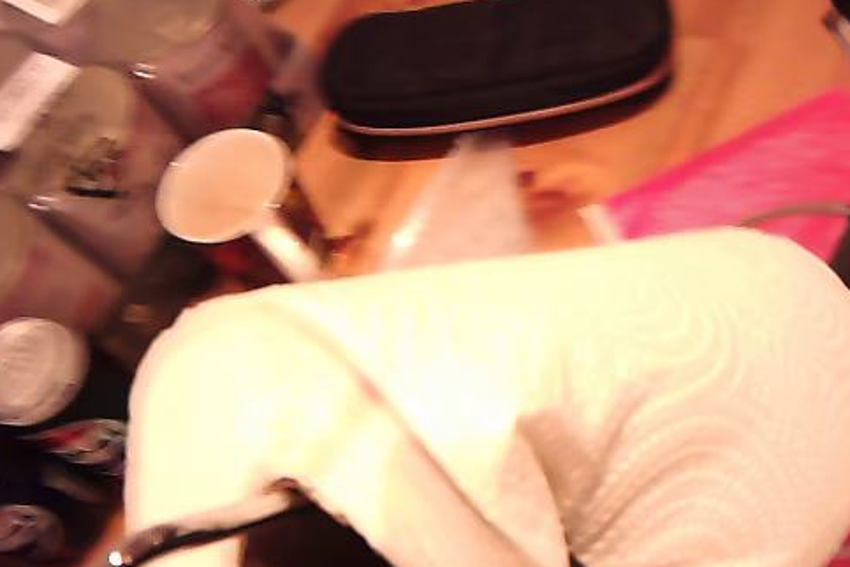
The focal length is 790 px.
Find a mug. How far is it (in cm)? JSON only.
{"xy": [231, 189], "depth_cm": 47.8}
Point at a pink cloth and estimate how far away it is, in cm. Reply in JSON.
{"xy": [805, 157], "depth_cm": 46.4}
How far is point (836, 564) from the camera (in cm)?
37.3
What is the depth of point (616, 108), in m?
0.52
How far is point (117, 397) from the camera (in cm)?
44.2
